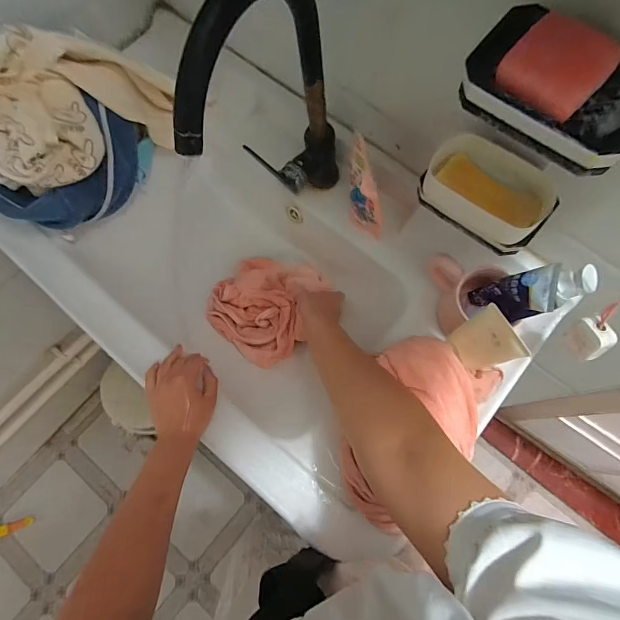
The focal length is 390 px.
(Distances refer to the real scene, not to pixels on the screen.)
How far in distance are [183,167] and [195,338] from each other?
29.2 cm

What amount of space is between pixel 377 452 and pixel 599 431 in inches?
31.06

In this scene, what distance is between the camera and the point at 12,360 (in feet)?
2.87

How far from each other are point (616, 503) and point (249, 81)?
4.527 feet

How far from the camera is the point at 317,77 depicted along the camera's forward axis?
16.74 inches

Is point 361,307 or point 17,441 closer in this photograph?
point 361,307

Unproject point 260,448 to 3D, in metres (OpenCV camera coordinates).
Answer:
(-0.063, 0.174, 0.481)

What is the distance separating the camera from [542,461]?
1.13 m

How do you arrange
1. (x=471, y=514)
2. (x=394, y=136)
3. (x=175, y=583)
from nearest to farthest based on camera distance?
(x=471, y=514) → (x=394, y=136) → (x=175, y=583)

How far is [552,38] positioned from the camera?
0.29m

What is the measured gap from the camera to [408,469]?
29.7cm

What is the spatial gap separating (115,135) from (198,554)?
1.10 m

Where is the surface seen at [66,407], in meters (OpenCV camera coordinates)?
(-0.755, 0.304, 1.181)

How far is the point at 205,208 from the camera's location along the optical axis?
2.215 feet

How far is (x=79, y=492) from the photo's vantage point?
3.708ft

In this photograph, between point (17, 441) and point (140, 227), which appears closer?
point (140, 227)

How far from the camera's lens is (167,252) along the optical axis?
66.8 cm

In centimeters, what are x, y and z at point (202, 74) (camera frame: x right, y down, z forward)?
(-8.0, -17.5, 29.1)

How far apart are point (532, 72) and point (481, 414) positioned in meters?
0.37

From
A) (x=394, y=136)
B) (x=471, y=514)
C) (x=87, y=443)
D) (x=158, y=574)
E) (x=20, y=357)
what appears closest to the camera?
(x=471, y=514)

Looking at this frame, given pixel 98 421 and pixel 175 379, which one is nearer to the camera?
pixel 175 379

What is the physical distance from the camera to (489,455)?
113.9cm

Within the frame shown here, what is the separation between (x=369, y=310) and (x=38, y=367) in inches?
33.28
